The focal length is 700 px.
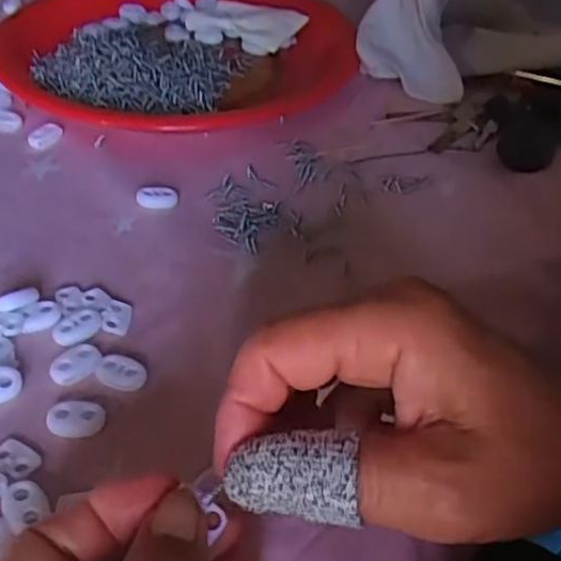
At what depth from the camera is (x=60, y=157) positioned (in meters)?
0.413

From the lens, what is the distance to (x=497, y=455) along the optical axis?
7.45 inches

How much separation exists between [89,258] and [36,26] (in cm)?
29.2

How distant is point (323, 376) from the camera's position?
8.20 inches

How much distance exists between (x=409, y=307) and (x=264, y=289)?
0.151m

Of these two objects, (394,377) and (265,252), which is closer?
(394,377)

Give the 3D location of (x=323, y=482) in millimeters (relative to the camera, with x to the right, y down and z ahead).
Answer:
(12, 55, 191)

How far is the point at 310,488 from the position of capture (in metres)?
0.192

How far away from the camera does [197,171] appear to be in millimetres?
410

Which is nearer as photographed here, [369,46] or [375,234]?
[375,234]

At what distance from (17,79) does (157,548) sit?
347 mm

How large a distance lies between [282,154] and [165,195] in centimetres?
8.2

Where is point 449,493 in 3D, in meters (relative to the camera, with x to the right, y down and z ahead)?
(0.044, 0.056, 0.185)

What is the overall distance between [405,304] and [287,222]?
0.182m

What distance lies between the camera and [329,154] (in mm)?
436

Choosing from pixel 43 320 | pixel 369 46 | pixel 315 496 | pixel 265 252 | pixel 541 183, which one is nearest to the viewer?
pixel 315 496

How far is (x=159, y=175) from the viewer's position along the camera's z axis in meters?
0.399

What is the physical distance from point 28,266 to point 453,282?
20.9cm

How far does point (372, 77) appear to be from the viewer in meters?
0.495

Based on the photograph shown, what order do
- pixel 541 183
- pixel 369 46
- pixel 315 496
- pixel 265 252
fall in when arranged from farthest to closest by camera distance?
pixel 369 46 > pixel 541 183 > pixel 265 252 > pixel 315 496

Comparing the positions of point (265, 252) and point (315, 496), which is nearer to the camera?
point (315, 496)

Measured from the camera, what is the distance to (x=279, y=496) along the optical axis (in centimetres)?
19.7

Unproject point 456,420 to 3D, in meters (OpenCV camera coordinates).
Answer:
(0.049, 0.039, 0.198)
